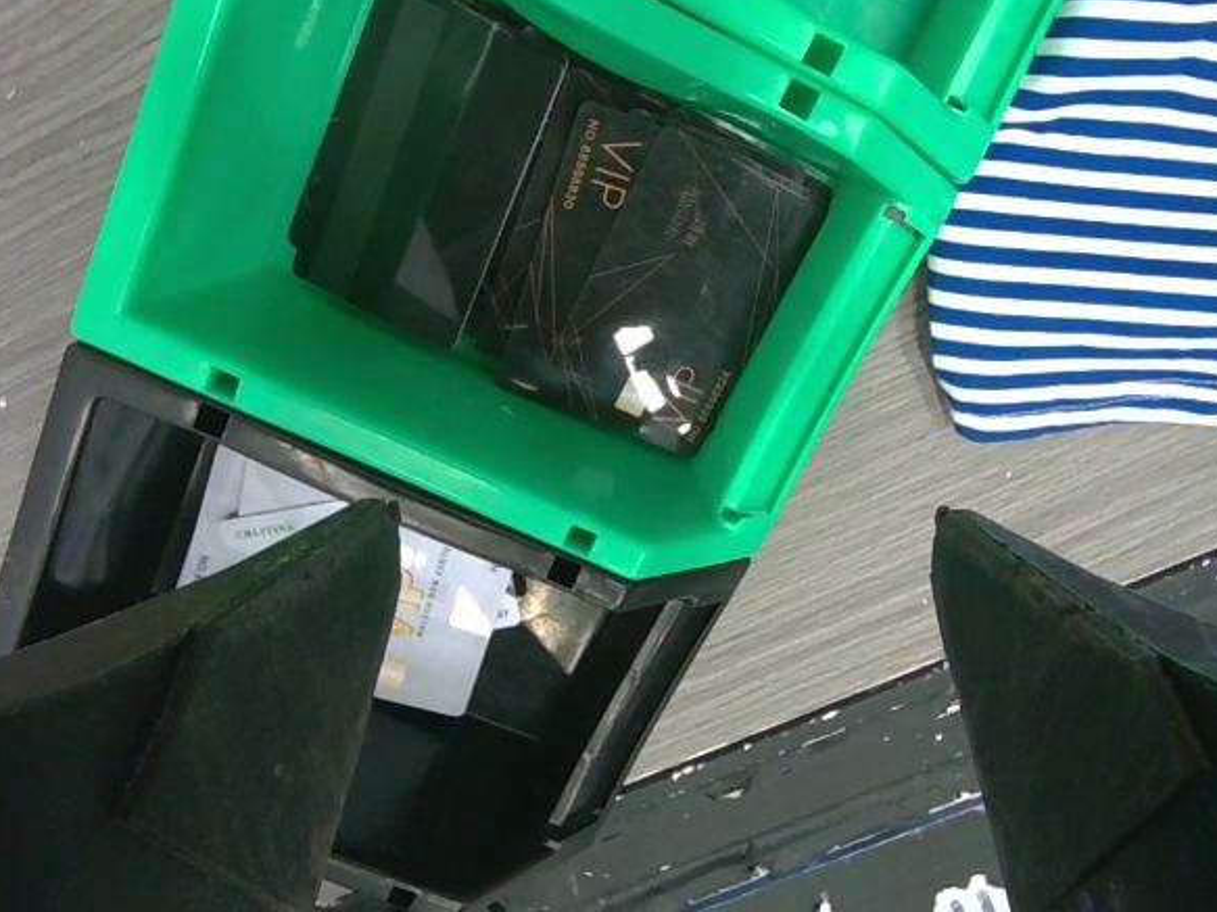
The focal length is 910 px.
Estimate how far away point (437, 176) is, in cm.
24.9
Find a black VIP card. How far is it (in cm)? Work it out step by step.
Position in the image: (608, 138)
Edges: (541, 395), (616, 111)
Span in the image = sqrt((616 - 541)^2 + (395 - 111)^2) = 294 px
Physical span: about 8.4 cm
Distance from the camera = focal length * physical span / span in the image = 910 * 8.4 / 294 = 26.0 cm
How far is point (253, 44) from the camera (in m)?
0.20
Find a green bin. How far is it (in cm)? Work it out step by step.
Position in the image: (195, 305)
Edges: (155, 69), (849, 372)
Span in the image = sqrt((849 - 155)^2 + (372 - 69)^2) = 757 px
Physical span: about 17.9 cm
Distance from the camera = focal length * physical span / span in the image = 910 * 17.9 / 757 = 21.5 cm
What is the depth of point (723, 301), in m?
0.26
